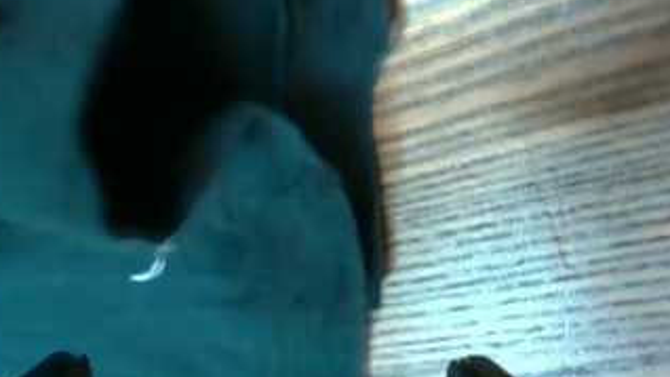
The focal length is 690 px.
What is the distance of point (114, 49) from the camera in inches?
5.40

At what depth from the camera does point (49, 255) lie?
17.0 cm

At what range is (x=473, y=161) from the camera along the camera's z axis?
0.435 ft

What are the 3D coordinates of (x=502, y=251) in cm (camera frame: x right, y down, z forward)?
(3.2, 1.2, 13.9)

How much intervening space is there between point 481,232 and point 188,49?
0.07 meters

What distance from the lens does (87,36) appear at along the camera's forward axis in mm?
137

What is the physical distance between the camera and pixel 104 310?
0.580 ft

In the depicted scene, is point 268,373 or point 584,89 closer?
point 584,89

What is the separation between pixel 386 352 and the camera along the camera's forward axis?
15.9cm

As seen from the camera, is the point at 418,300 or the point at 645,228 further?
the point at 418,300

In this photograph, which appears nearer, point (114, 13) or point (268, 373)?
point (114, 13)

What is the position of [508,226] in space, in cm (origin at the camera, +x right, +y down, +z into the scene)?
(3.3, 0.7, 13.6)

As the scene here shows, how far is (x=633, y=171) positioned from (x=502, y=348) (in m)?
0.05

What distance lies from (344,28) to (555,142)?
0.04m

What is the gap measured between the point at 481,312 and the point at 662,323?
0.03 metres

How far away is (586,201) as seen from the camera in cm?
12.9

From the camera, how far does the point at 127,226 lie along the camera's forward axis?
0.16 m

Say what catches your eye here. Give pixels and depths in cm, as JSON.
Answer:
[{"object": "teal hem", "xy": [20, 121], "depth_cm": 14.9}]
